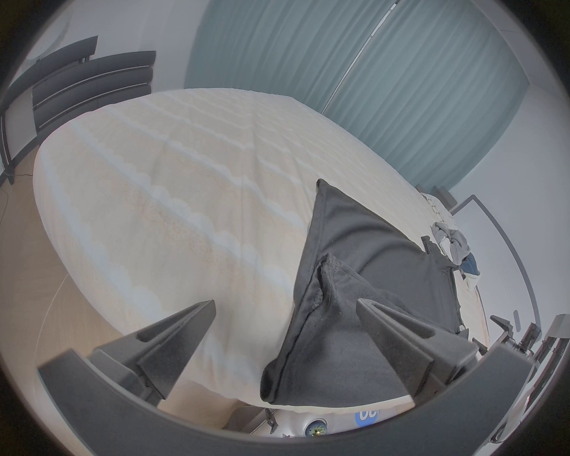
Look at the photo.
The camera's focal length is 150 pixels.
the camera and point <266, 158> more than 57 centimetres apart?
no

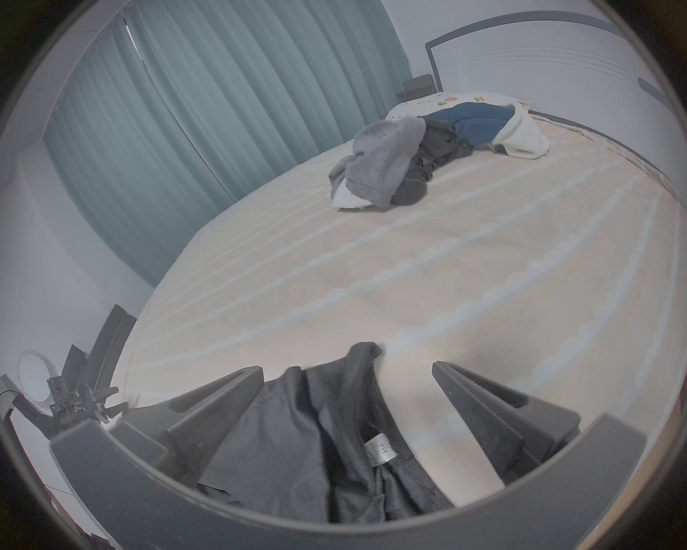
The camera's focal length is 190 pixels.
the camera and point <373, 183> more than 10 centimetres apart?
yes

